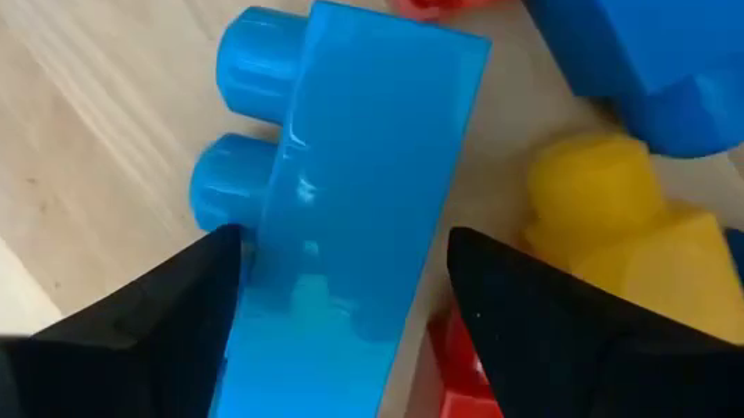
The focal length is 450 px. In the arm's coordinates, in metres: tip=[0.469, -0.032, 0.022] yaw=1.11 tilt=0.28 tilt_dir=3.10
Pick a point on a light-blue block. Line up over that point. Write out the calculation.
Light-blue block: pixel (347, 182)
Spot straight below the gripper: (350, 250)
Gap right in the image ≈ 0.000 m
Gap up in the image ≈ 0.018 m
Image right, in the arm's axes = (cos(yaw), sin(yaw)) = (cos(1.11), sin(1.11)) = (0.445, 0.896)
Image up, in the arm's axes = (-sin(yaw), cos(yaw)) = (-0.896, 0.445)
Move = gap right × image right + gap up × image up = 0.000 × (0.445, 0.896) + 0.018 × (-0.896, 0.445) = (-0.016, 0.008) m
Target = tip + move = (0.469, -0.032) + (-0.016, 0.008) = (0.453, -0.024) m
Length of the move = √((-0.016)² + 0.008²) = 0.018 m
Lined up before the move (within 0.02 m)? 0.018 < 0.02, so yes
